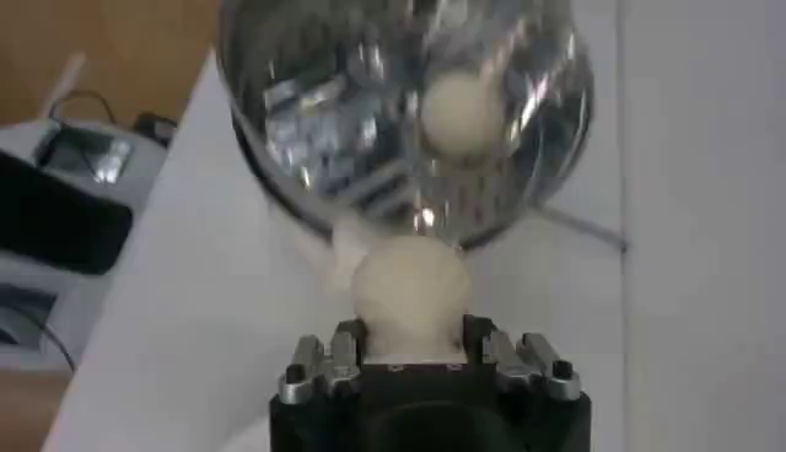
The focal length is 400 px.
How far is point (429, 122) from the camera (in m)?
0.35
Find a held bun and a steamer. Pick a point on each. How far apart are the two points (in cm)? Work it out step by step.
Held bun: at (409, 289), depth: about 18.4 cm
Steamer: at (307, 148), depth: about 33.5 cm
Difference in the image plane: about 12.5 cm
Depth difference = 33.5 - 18.4 = 15.1 cm
Straight-line distance = sqrt(difference in the image plane^2 + depth difference^2) = sqrt(12.5^2 + 15.1^2) = 19.6 cm
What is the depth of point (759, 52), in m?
0.71
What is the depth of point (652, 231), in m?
0.55
